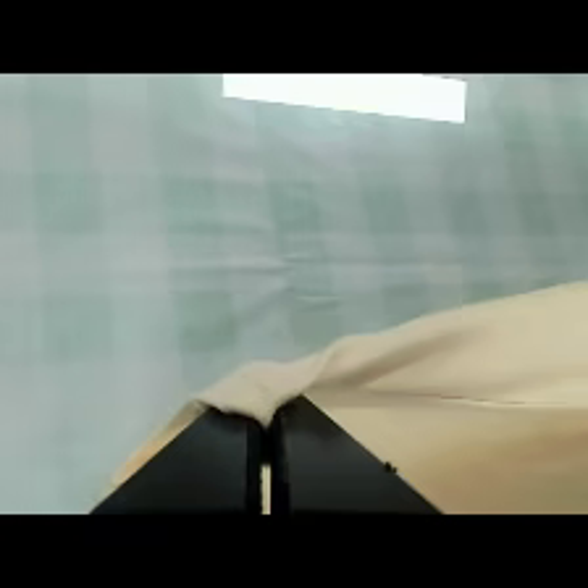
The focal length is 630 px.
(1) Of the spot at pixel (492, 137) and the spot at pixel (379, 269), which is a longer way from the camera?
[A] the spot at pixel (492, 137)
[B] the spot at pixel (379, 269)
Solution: A
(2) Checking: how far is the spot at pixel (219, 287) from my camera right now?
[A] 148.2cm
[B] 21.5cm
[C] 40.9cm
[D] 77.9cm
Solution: C
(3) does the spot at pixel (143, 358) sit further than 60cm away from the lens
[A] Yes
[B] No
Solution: B
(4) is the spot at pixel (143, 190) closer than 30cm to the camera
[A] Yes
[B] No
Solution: B
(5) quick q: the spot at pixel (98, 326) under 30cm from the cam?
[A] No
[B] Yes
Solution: A
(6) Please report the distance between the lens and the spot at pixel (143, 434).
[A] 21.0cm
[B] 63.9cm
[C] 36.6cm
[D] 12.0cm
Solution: C
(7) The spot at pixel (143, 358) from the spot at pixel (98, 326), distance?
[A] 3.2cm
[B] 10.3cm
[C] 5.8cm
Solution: A
